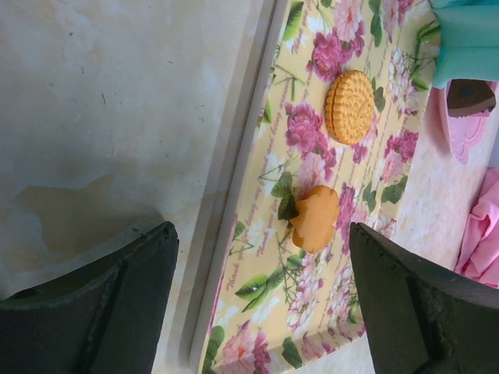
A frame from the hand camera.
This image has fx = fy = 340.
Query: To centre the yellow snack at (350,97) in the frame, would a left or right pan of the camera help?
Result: right
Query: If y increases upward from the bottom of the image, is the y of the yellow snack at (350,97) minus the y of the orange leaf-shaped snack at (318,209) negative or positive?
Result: positive
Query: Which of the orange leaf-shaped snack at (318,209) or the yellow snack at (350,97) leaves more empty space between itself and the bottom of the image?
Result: the yellow snack
